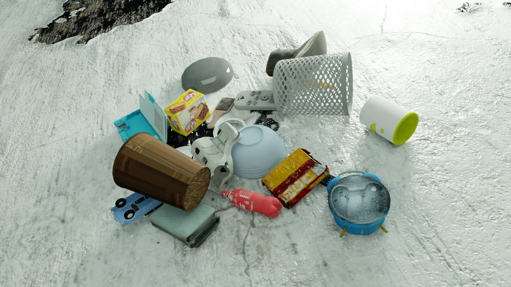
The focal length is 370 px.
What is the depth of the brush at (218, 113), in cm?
106.4
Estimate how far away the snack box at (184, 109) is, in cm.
103.5
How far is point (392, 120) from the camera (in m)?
0.815
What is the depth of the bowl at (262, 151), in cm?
89.2
